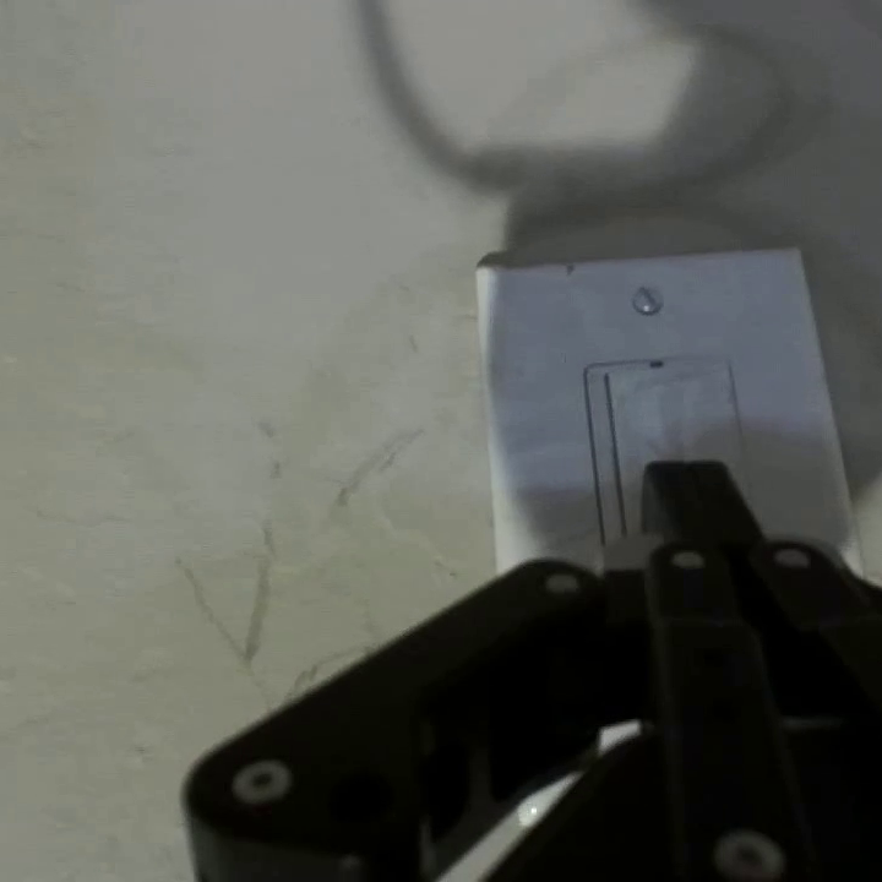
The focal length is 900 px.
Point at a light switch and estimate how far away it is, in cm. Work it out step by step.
Position in the image: (649, 399)
Endpoints: (489, 416), (829, 394)
Span in the image = √((829 − 489)² + (416 − 394)²) = 341 px
Real span ≈ 7.9 cm
Distance = focal length × real span / span in the image = 900 × 7.9 / 341 = 20.9 cm
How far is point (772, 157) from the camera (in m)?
0.231
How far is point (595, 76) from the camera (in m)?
0.235
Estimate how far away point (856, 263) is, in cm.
22.3
